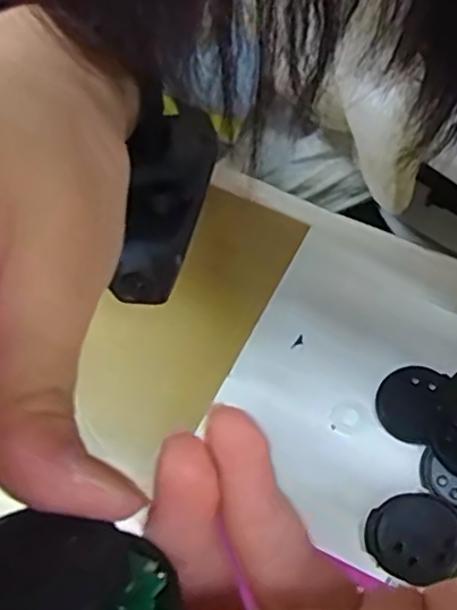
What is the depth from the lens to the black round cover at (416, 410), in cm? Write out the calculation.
Opposite edges: (419, 366), (397, 440)
Actual size across the line of sight ~ 2.9 cm
Size in pixels = sqrt((419 - 397)**2 + (440 - 366)**2) = 77 px
Focal length ~ 670 px
Depth = focal length * actual size / size in pixels = 670 * 2.9 / 77 = 25.2 cm
